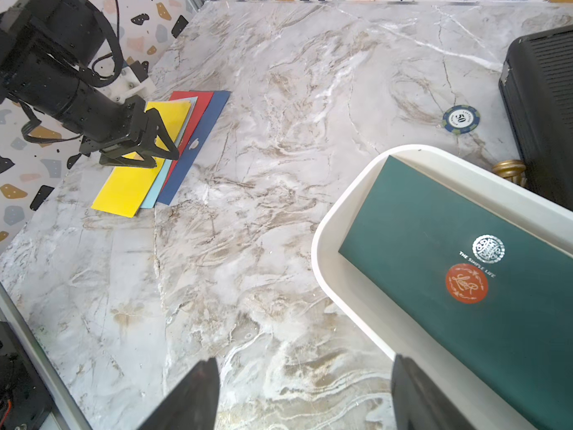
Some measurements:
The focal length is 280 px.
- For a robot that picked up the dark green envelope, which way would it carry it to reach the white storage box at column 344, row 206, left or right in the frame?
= left
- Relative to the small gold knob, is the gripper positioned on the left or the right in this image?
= left
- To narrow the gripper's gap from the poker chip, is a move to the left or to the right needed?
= right
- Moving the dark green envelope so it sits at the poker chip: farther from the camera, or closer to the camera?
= farther
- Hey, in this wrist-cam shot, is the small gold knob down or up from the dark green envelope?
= up
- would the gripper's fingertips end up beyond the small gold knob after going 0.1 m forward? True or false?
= False
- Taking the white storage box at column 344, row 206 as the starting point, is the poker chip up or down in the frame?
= up
